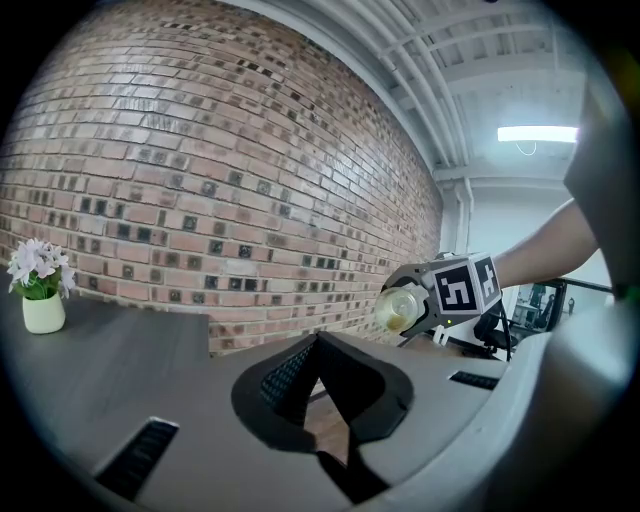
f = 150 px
Operator: Tell me how far into the scene point (x=324, y=343) sits, measured from the camera. I need it in centimetres. Tell me briefly.
Robot: The depth is 9.7 centimeters.
Operator: Could you estimate how far point (x=226, y=200) is from the camera, in centimetres? Tell me briefly.
Robot: It's 43.8 centimeters away.
Operator: So which is further, point (x=215, y=154) or point (x=344, y=319)? Tell me briefly.
Robot: I think point (x=344, y=319).
Operator: what depth is point (x=367, y=267) at
I need it in centimetres. Tell me briefly.
Robot: That's 94.3 centimeters.
Operator: camera-to-point (x=414, y=126) minus camera-to-point (x=243, y=186), in centimetres? Tell me briefly.
Robot: Estimated 81.0 centimeters.
